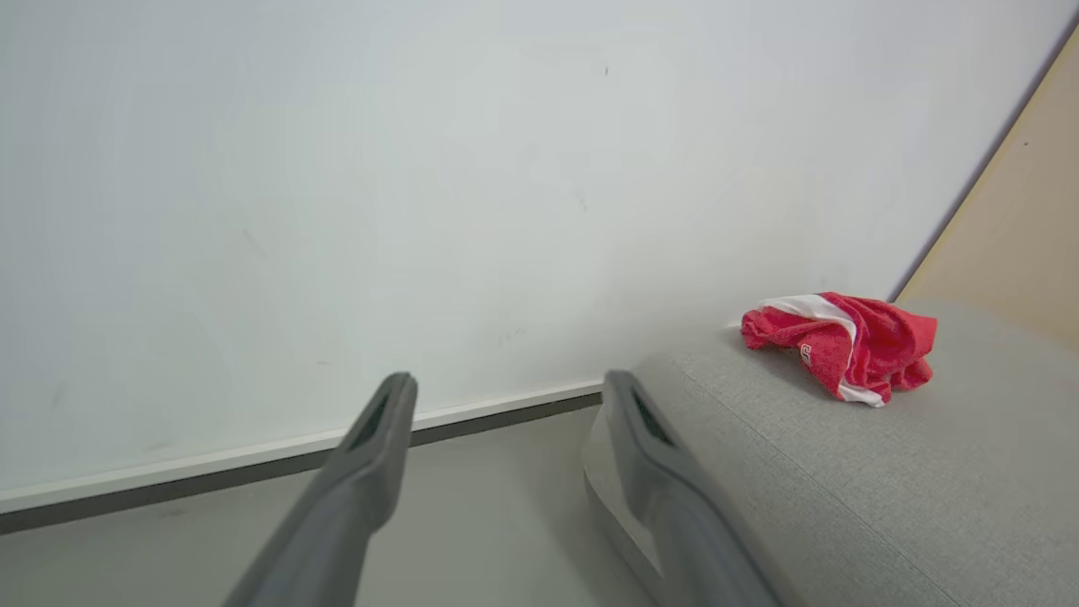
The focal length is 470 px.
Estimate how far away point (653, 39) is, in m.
0.587
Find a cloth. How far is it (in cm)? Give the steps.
Pixel: (861, 340)
Endpoints: (828, 390), (847, 295)
Apparent size = sqrt((847 - 828)**2 + (390 - 295)**2) = 97 px
Real size ~ 11.0 cm
Distance = focal length * real size / apparent size = 470 * 11.0 / 97 = 53.3 cm
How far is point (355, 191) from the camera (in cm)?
52.6
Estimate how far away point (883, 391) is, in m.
0.497
